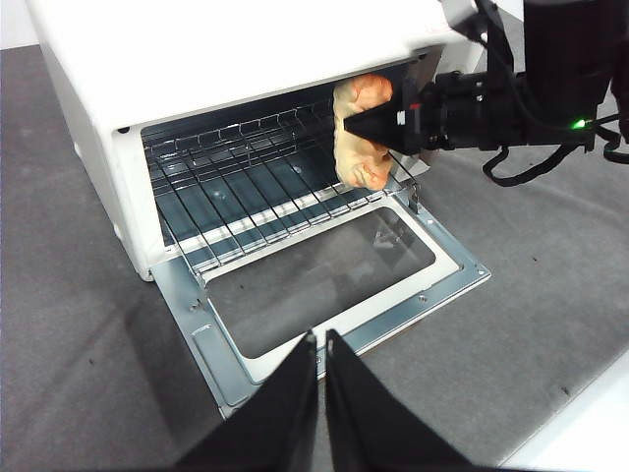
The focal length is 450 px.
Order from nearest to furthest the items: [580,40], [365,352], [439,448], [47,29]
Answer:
[439,448] < [580,40] < [47,29] < [365,352]

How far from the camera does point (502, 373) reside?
0.43 meters

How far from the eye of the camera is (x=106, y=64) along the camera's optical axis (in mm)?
300

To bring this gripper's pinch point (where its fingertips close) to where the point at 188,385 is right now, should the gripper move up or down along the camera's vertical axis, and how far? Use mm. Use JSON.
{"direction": "down", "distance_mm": 96}

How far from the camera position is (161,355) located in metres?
0.39

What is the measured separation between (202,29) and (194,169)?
0.18 metres

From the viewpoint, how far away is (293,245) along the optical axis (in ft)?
1.60

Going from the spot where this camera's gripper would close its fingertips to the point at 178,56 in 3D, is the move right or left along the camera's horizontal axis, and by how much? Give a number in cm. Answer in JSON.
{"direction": "left", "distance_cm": 10.2}

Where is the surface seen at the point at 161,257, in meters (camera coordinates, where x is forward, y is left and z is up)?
(0.396, 0.142, -0.018)

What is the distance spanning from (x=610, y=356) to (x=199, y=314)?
41.4 cm

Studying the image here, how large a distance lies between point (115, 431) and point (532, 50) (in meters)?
0.41

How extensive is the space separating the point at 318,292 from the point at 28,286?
27.0 centimetres

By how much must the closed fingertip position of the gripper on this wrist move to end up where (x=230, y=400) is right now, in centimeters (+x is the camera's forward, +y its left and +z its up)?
(20.9, 6.9, -9.2)

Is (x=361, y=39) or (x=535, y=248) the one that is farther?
(x=535, y=248)

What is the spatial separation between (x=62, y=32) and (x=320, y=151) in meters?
0.30

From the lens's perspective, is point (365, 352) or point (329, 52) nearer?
point (329, 52)

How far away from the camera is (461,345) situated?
442mm

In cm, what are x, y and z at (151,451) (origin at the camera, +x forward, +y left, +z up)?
(34.2, 13.0, -16.4)

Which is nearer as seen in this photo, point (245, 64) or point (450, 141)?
point (245, 64)

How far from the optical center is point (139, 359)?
1.261ft

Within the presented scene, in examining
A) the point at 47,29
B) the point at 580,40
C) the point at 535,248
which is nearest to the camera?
the point at 580,40

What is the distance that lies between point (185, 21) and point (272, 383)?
33.8 cm

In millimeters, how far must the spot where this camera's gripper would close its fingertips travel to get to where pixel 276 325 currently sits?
309

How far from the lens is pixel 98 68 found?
29.7 cm

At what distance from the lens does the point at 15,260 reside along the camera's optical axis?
0.43 m

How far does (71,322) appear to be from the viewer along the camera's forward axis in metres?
0.40

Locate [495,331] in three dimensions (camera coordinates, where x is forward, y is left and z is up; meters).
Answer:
(0.458, -0.178, -0.098)
